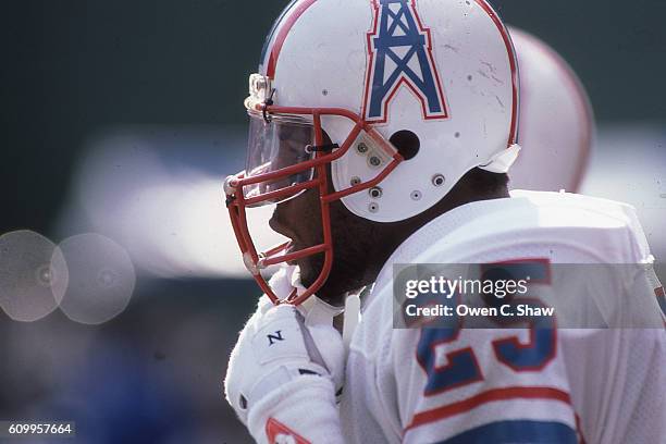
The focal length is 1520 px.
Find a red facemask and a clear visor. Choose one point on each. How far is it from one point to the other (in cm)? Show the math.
Red facemask: pixel (292, 176), depth ≈ 150.0 cm
Clear visor: pixel (276, 152), depth ≈ 152.3 cm
Gap across the image ≈ 2.9 cm
Depth gap = 152.3 - 150.0 = 2.3 cm
Straight-line distance = √(gap across the image² + depth gap²) = √(2.9² + 2.3²) = 3.7 cm
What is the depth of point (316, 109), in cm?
148.4
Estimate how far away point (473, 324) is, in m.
1.25
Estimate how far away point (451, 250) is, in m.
1.29
